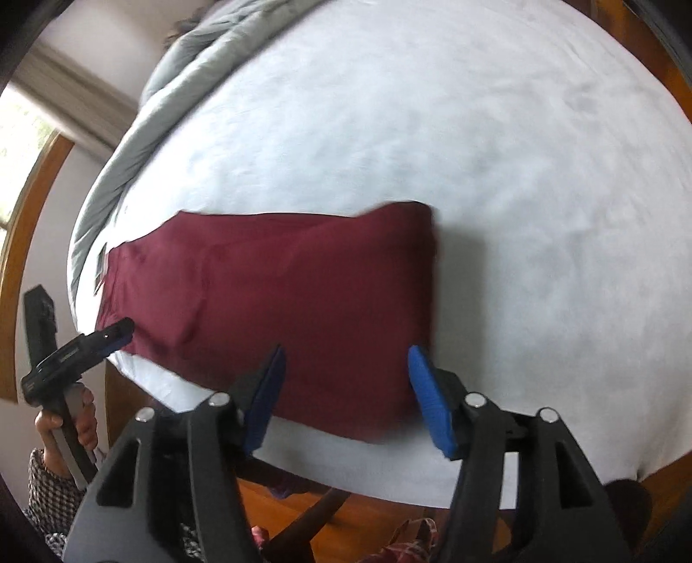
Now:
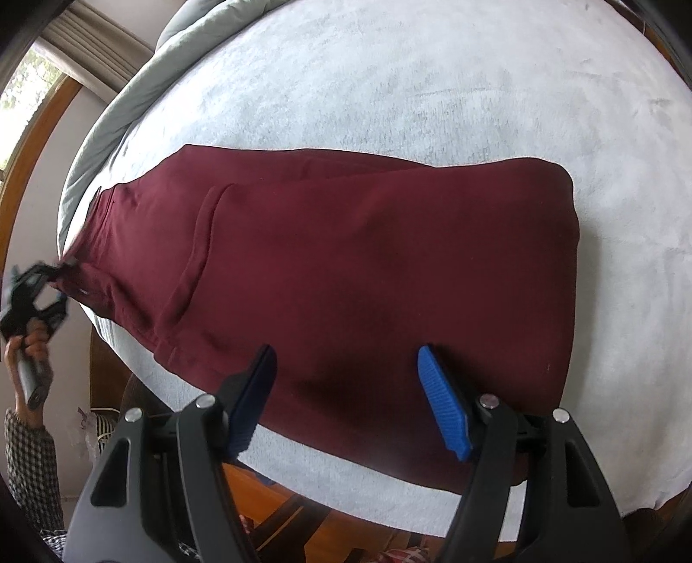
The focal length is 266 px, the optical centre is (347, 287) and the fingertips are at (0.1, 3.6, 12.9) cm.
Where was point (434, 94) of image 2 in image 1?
[354, 151]
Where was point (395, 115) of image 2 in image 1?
[326, 176]
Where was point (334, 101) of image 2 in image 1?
[286, 167]
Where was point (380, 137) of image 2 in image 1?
[316, 197]
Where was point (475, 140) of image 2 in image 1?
[380, 186]
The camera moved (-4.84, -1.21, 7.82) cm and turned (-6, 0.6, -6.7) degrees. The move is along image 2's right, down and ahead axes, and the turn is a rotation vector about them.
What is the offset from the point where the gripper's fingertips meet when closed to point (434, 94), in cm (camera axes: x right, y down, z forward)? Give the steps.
Same point in image 1: (354, 151)
Lens distortion: too large to triangulate
Estimated depth: about 17.3 cm
Right of the camera: about 7.4 cm
Down from the camera: about -16.3 cm
Offset = (right, down, depth) - fingertips = (7.4, -16.3, 17.3) - (0.1, 3.6, 12.9) = (7.3, -19.9, 4.4) cm
Between the fingers? no
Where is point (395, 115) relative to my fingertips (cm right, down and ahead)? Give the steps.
Same point in image 1: (326, 176)
Lens distortion: too large to triangulate
Estimated depth: about 18.0 cm
Right of the camera: about 3.9 cm
Down from the camera: about -13.9 cm
Offset = (right, down, depth) - fingertips = (3.9, -13.9, 18.0) - (0.1, 3.6, 12.9) = (3.8, -17.5, 5.1) cm
Between the fingers? no
